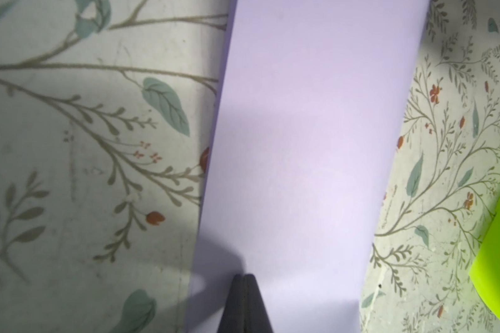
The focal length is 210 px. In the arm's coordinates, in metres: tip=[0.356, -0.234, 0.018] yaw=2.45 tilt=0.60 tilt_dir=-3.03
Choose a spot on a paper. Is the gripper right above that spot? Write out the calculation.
Paper: at (325, 41)
Spot straight below the gripper: (238, 279)
Gap right in the image ~ 0.032 m
Gap up in the image ~ 0.101 m
Image right, in the arm's axes = (cos(yaw), sin(yaw)) = (cos(2.45), sin(2.45)) = (-0.770, 0.638)
Image up, in the arm's axes = (-sin(yaw), cos(yaw)) = (-0.638, -0.770)
Move = gap right * image right + gap up * image up = 0.032 * (-0.770, 0.638) + 0.101 * (-0.638, -0.770) = (-0.089, -0.057) m
Target = tip + move = (0.356, -0.234) + (-0.089, -0.057) = (0.267, -0.291) m
Distance to move = sqrt((-0.089)**2 + (-0.057)**2) = 0.106 m
Lined up (within 0.02 m)? 0.106 >= 0.02, so no
